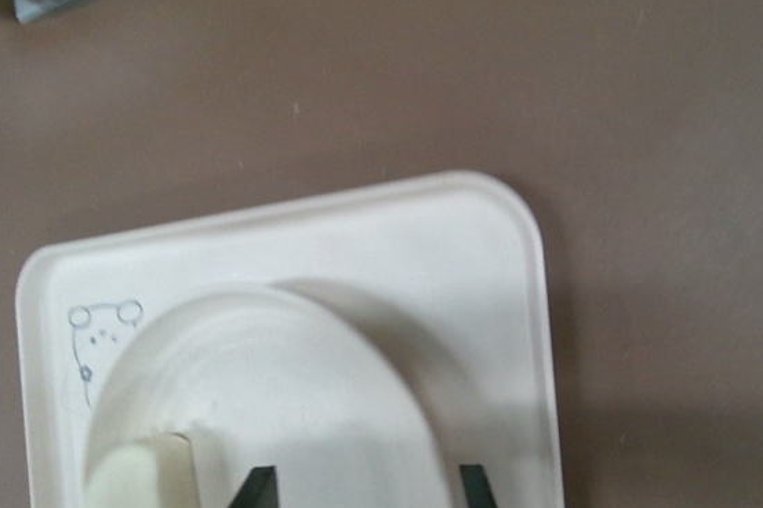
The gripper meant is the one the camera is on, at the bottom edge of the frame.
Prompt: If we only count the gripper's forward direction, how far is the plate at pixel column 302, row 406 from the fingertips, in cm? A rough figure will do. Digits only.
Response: 9

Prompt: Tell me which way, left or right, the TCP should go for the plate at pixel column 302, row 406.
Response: left

